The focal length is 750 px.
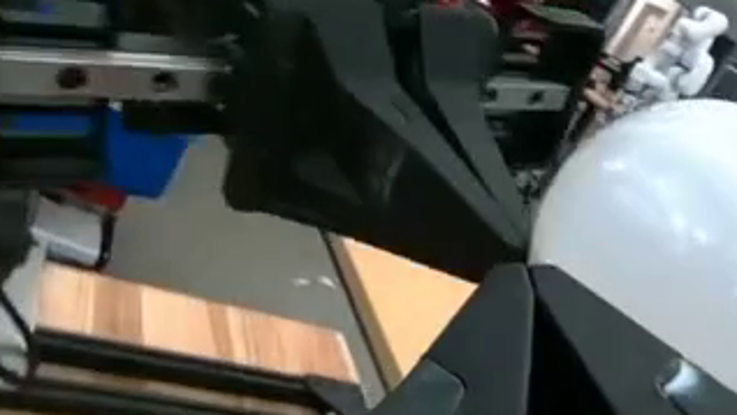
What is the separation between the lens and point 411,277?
102.5 centimetres

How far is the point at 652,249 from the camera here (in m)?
0.109

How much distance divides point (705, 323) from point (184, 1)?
166 mm

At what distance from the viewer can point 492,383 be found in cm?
6.9

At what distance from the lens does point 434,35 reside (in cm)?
20.8

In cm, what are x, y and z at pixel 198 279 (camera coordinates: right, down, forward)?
(-50.3, 21.2, 235.0)

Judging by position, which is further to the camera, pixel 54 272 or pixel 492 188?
pixel 54 272

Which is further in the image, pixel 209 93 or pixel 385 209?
pixel 209 93

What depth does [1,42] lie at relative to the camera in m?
0.183

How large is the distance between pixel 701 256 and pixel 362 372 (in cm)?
71.4

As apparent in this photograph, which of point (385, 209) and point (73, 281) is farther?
point (73, 281)

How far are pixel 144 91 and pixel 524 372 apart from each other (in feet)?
0.501

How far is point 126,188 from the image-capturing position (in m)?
1.875

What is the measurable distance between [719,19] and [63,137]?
3.317m

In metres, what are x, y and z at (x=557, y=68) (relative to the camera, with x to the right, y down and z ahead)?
(0.069, -0.051, 0.266)

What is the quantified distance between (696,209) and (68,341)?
1.929 feet

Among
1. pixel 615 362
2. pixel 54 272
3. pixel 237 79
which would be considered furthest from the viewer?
pixel 54 272

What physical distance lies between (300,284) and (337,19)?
8.039ft

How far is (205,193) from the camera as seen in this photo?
2.833 meters

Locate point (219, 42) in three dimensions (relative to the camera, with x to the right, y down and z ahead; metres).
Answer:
(-0.039, -0.044, 0.203)

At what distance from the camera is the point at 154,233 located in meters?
2.451

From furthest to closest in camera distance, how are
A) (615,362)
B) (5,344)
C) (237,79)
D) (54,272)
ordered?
(54,272)
(5,344)
(237,79)
(615,362)

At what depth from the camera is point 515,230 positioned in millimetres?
161
